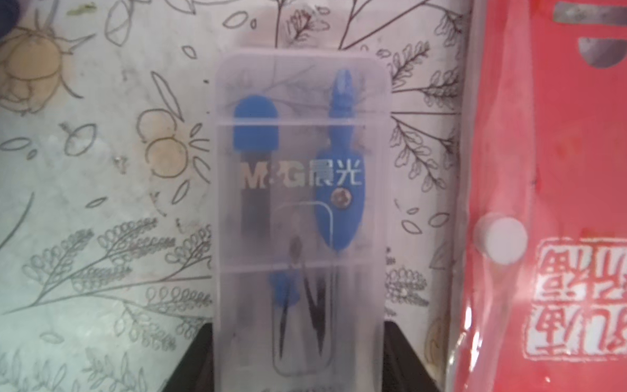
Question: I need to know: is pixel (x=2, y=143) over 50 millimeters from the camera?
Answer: yes

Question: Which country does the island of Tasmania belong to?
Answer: Tasmania belongs to Australia.

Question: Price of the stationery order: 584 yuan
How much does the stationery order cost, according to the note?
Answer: The stationery order costs 584 yuan.

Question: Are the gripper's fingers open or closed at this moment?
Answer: Partly open, around an object

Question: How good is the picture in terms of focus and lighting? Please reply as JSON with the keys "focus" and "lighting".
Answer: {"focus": "blurry", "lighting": "soft and somewhat dim"}

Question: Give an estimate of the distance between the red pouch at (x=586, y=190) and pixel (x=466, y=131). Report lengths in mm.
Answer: It comes to 36 millimeters.

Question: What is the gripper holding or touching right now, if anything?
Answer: It appears to be gripping a clear plastic case with blue and dark tools inside.

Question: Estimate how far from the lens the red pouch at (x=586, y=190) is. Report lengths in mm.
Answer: Close to 103 millimeters.

